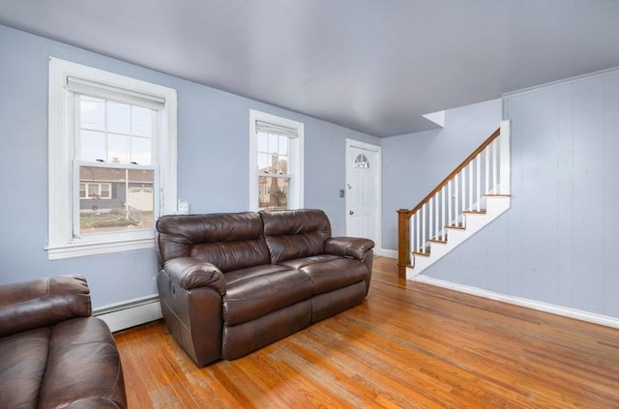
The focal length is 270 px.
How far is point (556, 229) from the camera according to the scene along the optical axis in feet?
9.35

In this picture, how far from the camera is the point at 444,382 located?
1.74 m

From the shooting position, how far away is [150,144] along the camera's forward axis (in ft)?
8.70

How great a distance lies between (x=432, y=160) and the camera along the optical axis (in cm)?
473

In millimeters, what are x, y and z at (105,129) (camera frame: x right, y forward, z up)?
(-1792, 2398, 664)

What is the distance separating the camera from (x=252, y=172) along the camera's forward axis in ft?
10.8

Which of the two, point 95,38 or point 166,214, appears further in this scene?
point 166,214

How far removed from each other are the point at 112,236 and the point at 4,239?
638 millimetres

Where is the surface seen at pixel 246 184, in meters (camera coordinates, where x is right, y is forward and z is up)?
(-0.76, 3.25, 0.24)

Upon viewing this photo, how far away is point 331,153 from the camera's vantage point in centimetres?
438

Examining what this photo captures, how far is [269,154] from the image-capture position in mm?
3625

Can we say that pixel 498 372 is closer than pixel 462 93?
Yes

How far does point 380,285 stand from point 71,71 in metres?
3.86

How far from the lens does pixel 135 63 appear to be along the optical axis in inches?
95.7

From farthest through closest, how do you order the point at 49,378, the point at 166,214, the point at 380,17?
the point at 166,214, the point at 380,17, the point at 49,378

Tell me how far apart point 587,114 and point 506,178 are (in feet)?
2.88

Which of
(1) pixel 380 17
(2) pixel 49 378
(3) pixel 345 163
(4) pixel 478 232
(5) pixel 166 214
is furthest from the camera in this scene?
(3) pixel 345 163

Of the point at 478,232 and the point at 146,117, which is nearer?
the point at 146,117

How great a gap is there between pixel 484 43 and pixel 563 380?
2.43 m

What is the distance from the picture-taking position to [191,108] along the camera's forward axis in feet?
9.25

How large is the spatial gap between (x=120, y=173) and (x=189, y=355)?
169 centimetres

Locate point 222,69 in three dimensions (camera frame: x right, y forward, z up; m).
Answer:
(-0.80, 2.53, 1.26)

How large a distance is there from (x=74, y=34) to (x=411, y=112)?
3618 mm
